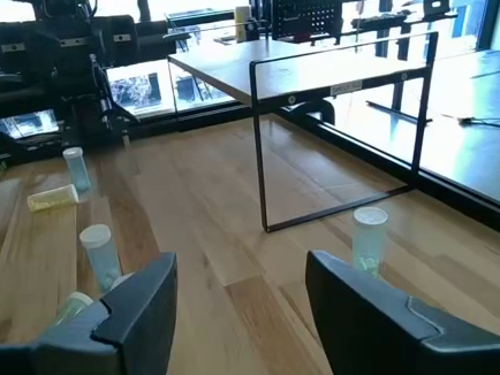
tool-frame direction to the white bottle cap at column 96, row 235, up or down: down
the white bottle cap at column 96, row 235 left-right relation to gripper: left
